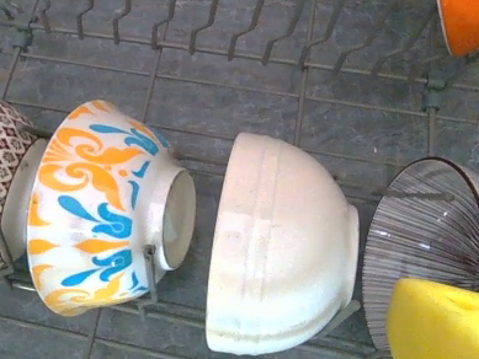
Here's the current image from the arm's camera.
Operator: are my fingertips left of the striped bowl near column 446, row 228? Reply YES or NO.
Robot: YES
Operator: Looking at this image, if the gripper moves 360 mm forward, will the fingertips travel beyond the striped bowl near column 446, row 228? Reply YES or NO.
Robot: YES
